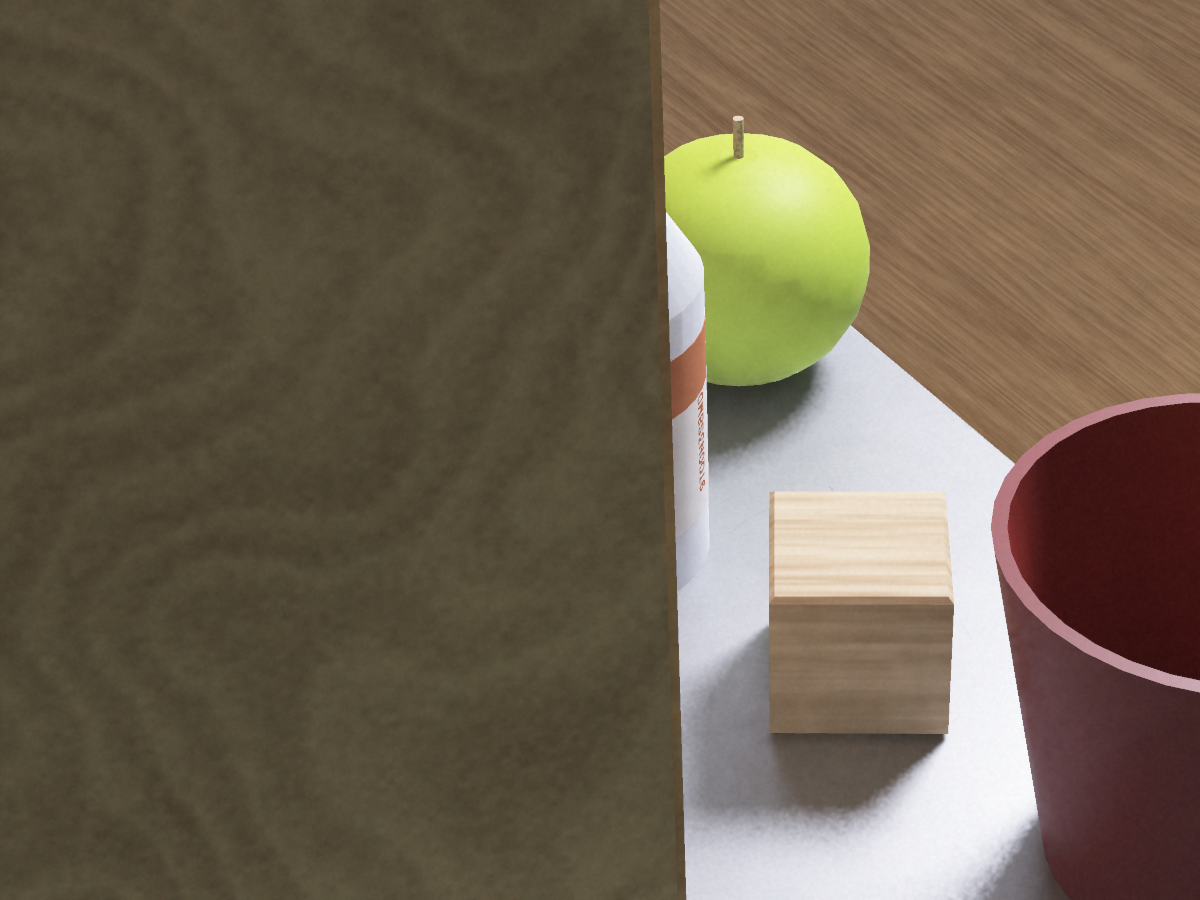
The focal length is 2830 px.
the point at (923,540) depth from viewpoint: 0.577 m
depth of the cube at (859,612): 0.564 m
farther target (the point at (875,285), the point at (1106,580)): The point at (875,285)
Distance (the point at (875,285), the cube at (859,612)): 1.401 m
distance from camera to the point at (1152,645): 0.566 m
